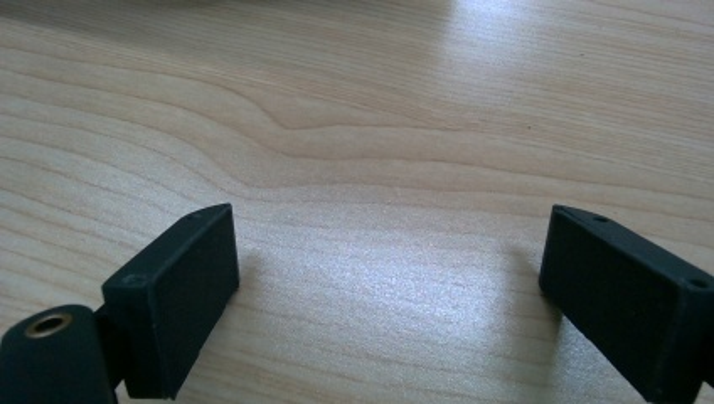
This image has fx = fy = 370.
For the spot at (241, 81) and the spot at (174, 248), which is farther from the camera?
Between the spot at (241, 81) and the spot at (174, 248), the greater distance from the camera belongs to the spot at (241, 81).
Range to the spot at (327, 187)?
The spot at (327, 187) is at a depth of 11.6 cm.
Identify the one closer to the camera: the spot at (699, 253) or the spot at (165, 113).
In the depth comparison of the spot at (699, 253) and the spot at (165, 113), the closer one is the spot at (699, 253).
